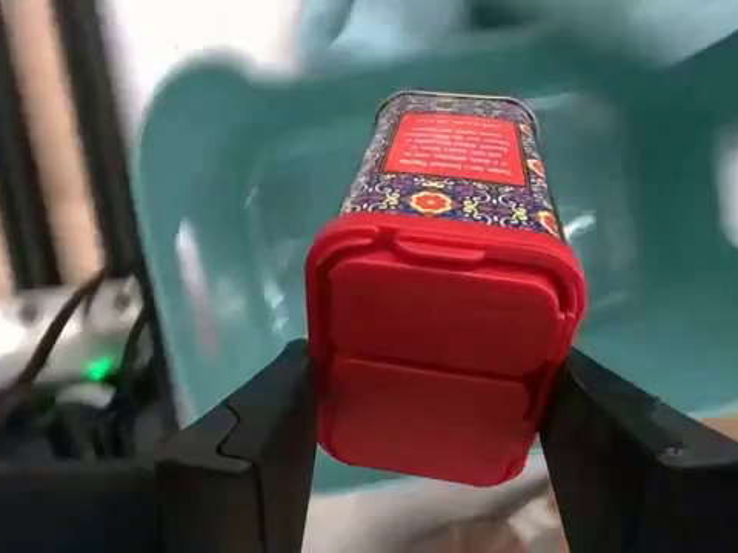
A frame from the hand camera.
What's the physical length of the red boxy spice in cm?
9.1 centimetres.
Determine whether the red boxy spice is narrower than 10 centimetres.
Yes.
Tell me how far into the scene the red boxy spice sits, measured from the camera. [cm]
7.7 centimetres.
